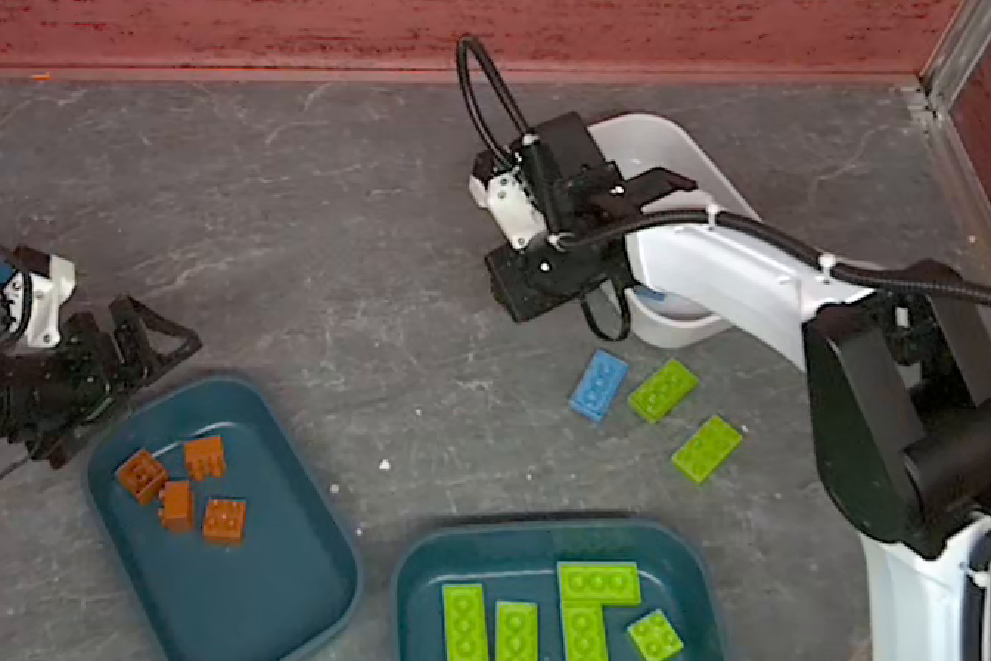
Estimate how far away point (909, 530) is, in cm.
54.9
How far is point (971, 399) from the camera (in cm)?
56.9
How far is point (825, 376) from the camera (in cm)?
56.4
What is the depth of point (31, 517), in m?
0.91
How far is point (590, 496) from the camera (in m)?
0.93
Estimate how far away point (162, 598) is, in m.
0.85
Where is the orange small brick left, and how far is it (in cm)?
(146, 478), 90.4 cm
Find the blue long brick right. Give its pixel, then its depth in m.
(605, 374), 1.002 m
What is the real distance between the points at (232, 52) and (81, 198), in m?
0.26
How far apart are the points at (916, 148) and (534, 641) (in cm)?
72.6
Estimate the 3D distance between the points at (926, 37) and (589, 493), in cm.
71.2
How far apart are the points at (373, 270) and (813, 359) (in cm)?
56.3
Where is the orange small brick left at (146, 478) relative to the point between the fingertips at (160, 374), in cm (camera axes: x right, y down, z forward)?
-2.6, 10.1, 6.7
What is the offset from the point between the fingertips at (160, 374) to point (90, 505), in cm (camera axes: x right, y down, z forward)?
-5.9, 10.8, 1.6
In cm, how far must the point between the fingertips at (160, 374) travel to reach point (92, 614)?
20.5
